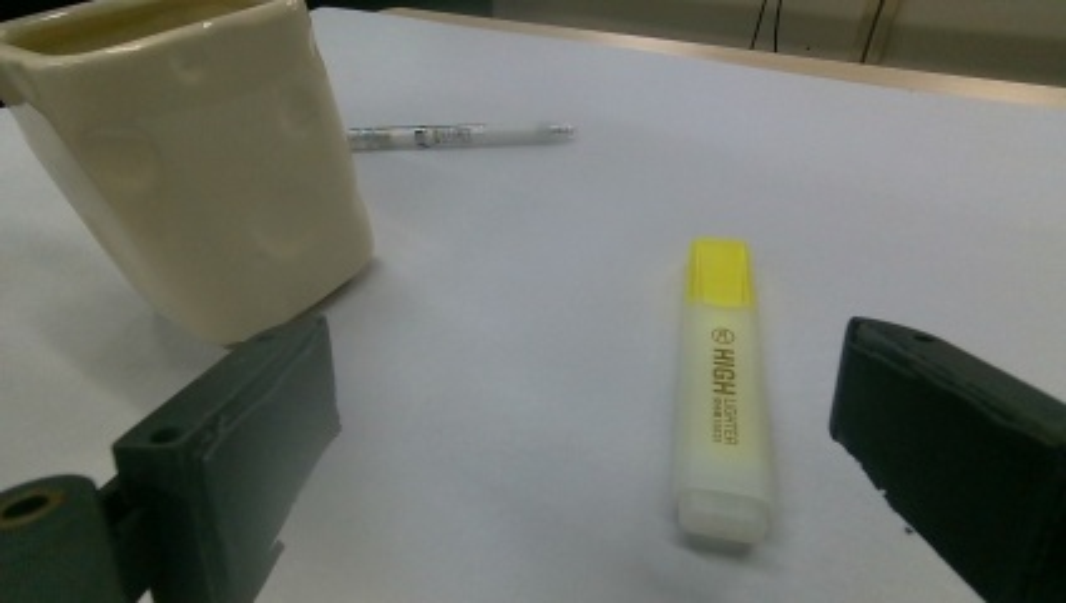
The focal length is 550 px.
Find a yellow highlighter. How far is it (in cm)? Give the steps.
Location: (722, 383)
Edge pixels: (677, 393), (763, 393)
Apparent size = 763 - 677 = 86 px
Physical size ~ 2.4 cm
Depth = focal length * physical size / apparent size = 550 * 2.4 / 86 = 15.3 cm
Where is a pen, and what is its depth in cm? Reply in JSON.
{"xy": [458, 131], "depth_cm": 31.9}
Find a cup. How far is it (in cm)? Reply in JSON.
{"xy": [202, 152], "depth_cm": 15.9}
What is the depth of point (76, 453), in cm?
17.5
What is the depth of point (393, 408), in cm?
18.0
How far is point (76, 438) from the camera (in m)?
0.180
